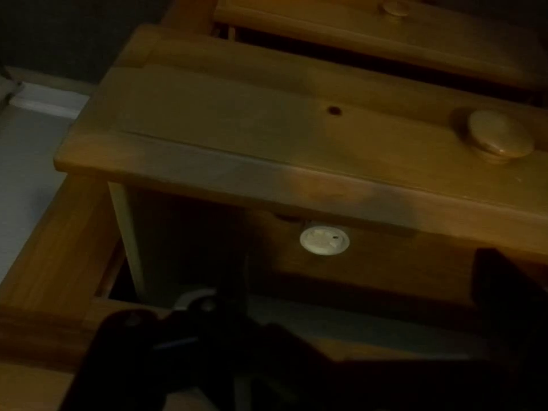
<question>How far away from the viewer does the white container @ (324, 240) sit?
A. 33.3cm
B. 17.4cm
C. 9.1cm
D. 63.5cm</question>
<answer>A</answer>
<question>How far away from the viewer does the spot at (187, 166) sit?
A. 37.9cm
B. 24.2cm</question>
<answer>B</answer>
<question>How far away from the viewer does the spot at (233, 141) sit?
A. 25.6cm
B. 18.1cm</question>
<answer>A</answer>
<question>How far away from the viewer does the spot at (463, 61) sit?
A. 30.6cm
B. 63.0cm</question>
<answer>B</answer>
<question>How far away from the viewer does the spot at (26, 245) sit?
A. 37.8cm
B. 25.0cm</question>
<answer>A</answer>
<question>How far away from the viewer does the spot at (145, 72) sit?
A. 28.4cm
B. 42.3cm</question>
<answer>A</answer>
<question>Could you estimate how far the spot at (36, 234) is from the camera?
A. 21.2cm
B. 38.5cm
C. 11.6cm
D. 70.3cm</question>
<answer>B</answer>
